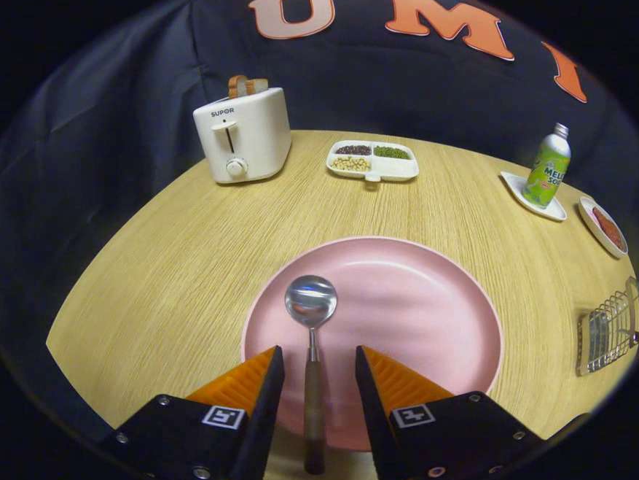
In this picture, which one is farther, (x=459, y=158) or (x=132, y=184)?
(x=132, y=184)

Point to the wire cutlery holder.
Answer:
(609, 333)

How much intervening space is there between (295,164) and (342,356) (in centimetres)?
38.1

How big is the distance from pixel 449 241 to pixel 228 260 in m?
0.25

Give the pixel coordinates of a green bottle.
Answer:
(547, 166)

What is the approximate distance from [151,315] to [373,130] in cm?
72.6

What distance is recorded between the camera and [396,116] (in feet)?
1.88

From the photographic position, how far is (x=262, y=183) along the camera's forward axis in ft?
1.24

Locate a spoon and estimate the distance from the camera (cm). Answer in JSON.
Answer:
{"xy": [311, 325], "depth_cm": 17.8}

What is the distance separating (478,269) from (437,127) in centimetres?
54.3

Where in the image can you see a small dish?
(604, 227)

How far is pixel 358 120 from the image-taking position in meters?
0.63

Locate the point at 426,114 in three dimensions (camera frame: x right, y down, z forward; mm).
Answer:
(295, -407, 528)

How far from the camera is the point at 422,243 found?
0.25 meters

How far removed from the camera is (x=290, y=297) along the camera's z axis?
191 millimetres

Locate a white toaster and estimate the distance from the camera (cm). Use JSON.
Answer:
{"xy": [242, 134], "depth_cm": 30.4}

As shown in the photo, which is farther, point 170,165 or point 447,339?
point 170,165

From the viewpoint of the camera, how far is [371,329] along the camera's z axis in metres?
0.18

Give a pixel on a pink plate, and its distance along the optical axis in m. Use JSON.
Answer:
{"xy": [423, 303], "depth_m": 0.187}

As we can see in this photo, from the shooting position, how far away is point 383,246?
0.22 m

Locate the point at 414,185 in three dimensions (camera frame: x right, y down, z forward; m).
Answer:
(0.152, -0.101, 0.352)

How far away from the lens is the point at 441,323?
17.0 centimetres

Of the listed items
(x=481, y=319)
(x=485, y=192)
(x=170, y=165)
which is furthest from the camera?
(x=170, y=165)
